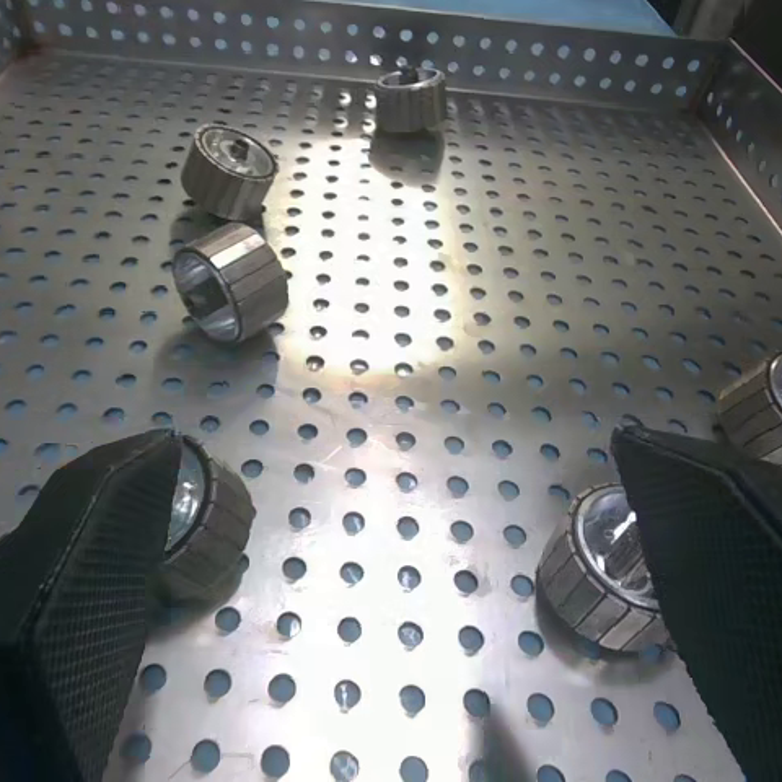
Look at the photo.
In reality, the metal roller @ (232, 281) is 3.2 cm wide.
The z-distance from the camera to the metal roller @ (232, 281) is 18.9 cm.
